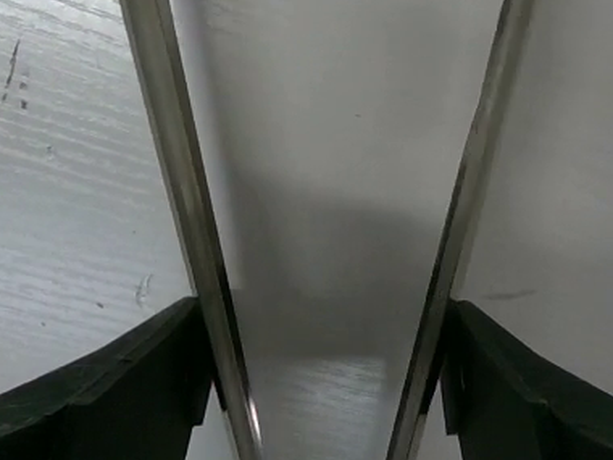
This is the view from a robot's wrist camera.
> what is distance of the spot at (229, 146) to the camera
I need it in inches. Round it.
6 inches.
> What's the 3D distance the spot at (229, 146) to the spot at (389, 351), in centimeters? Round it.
Straight line: 6 centimeters.
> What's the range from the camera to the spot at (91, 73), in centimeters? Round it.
I'd estimate 14 centimeters.
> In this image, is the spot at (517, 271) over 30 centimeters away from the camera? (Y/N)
N
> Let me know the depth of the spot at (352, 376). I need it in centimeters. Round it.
Roughly 16 centimeters.
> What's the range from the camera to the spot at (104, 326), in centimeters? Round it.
Somewhere near 16 centimeters.
